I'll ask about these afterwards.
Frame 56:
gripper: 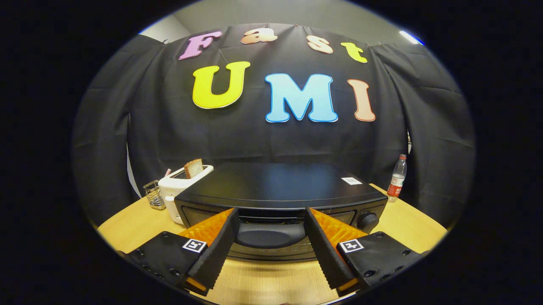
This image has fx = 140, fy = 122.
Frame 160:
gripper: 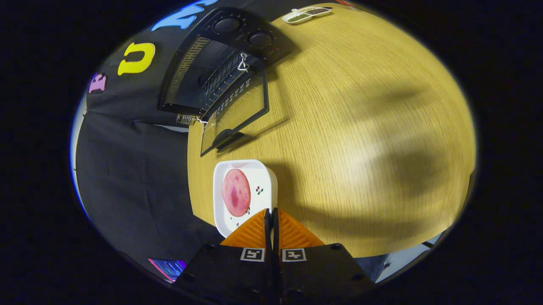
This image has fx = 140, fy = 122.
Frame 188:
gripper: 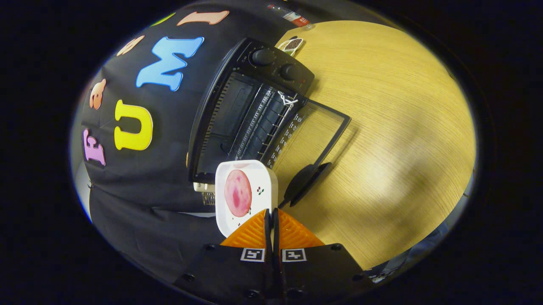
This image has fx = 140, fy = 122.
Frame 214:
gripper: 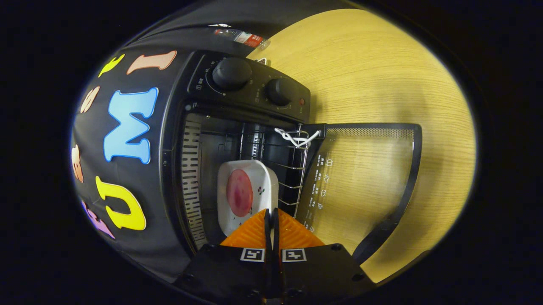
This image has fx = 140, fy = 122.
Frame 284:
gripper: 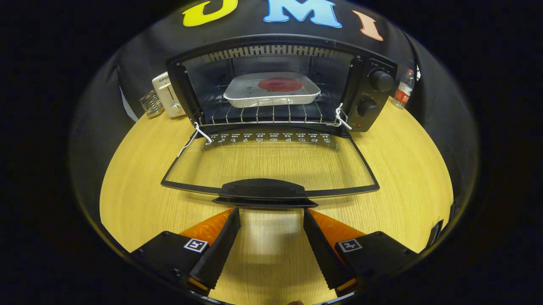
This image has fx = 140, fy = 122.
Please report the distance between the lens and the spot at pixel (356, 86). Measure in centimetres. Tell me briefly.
Maybe 15.2 cm.
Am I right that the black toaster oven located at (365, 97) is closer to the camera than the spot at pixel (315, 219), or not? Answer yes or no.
No.
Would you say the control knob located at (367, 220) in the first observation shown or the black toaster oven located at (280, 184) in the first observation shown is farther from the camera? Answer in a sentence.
It's the black toaster oven.
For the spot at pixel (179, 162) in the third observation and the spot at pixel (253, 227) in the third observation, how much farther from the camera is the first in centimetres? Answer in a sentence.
The spot at pixel (179, 162) in the third observation sits 52.0 cm further back.
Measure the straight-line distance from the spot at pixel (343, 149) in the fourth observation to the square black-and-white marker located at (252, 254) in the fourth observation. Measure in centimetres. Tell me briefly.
approx 16.1 cm
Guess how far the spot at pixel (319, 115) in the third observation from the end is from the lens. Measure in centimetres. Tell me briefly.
About 24.3 cm.
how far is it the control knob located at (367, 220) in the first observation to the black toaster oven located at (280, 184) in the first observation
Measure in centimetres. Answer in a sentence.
They're about 15.4 cm apart.
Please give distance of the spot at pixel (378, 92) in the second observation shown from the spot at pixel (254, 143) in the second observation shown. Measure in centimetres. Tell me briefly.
roughly 21.7 cm
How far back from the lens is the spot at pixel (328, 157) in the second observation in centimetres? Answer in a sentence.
The depth is 15.0 cm.
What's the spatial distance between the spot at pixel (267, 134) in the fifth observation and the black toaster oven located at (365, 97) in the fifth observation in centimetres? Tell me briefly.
~18.2 cm
